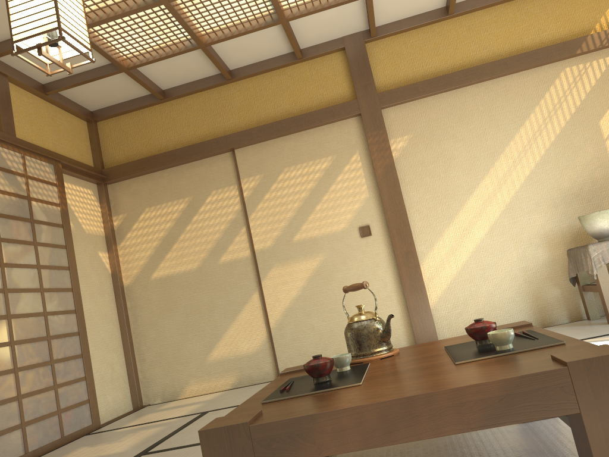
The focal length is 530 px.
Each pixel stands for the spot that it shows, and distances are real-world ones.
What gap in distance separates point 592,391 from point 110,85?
15.9 ft

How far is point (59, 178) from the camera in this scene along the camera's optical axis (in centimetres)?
452

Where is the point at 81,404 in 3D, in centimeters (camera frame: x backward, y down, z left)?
(-410, 137, 174)

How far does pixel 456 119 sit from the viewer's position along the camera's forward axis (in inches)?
189

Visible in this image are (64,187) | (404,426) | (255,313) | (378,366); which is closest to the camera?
(404,426)

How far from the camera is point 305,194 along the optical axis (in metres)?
4.98

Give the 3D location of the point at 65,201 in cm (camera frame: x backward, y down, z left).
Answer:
(-452, -23, 205)

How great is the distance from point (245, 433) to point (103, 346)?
391cm

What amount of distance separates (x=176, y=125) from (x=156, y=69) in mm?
627

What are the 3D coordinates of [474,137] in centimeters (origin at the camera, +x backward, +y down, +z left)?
(-475, -82, -153)

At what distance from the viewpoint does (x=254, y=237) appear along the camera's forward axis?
5.03 m

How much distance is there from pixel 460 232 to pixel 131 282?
10.5 ft

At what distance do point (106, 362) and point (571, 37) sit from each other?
5.07 metres

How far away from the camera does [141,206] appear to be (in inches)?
209

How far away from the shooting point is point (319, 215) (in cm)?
494

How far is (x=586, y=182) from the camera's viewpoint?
4.54 m

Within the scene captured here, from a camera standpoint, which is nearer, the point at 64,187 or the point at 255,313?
the point at 64,187

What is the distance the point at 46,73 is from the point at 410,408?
2.06 meters

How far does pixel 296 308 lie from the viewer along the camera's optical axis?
488 centimetres

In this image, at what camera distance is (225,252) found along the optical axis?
5098 mm

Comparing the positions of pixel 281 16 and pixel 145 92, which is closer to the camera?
pixel 281 16

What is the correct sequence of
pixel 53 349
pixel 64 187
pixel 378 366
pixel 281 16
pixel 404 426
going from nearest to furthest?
1. pixel 404 426
2. pixel 378 366
3. pixel 53 349
4. pixel 281 16
5. pixel 64 187
